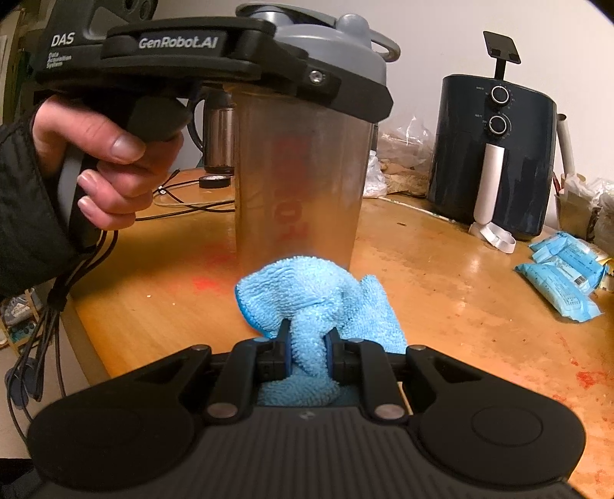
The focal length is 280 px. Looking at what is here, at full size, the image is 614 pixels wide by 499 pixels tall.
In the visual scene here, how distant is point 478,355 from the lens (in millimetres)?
176

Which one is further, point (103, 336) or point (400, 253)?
point (400, 253)

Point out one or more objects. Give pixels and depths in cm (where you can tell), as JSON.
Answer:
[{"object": "light blue microfibre cloth", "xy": [307, 292], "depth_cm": 12.7}, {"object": "shaker bottle", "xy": [299, 173]}, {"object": "round wooden table", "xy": [441, 269], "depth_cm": 30.7}]

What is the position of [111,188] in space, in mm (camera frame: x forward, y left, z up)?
(137, 114, 42)

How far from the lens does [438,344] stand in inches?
7.44

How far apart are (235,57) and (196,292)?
0.199m

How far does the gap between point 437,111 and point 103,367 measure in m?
1.057

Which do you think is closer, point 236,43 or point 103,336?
point 236,43

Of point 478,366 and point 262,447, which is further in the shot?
point 478,366

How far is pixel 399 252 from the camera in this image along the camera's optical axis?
1.118 ft

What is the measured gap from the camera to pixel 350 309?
138 millimetres

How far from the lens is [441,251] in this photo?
35.4cm

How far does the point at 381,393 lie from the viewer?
0.206 feet

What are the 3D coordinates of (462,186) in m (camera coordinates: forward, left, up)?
(0.463, -0.295, 0.135)

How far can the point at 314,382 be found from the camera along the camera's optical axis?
102mm

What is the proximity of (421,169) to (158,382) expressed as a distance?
2.753 ft

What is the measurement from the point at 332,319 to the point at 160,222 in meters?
0.358

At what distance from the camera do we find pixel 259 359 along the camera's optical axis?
0.302 feet
